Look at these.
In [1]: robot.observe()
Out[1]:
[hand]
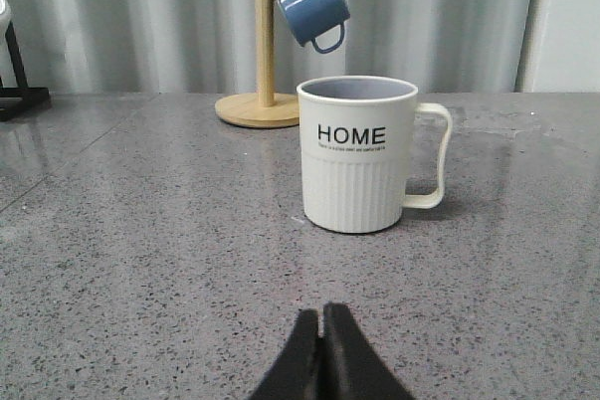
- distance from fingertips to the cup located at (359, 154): 21.5 cm
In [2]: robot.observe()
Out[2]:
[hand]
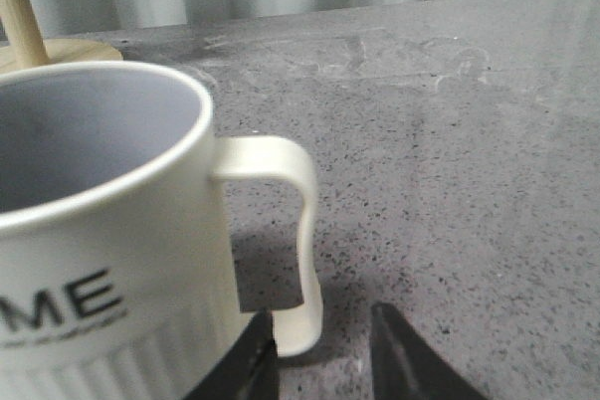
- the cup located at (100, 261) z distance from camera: 9.7 cm
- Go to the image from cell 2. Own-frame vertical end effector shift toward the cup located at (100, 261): up
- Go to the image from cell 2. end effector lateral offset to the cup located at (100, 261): left: 4.5 cm
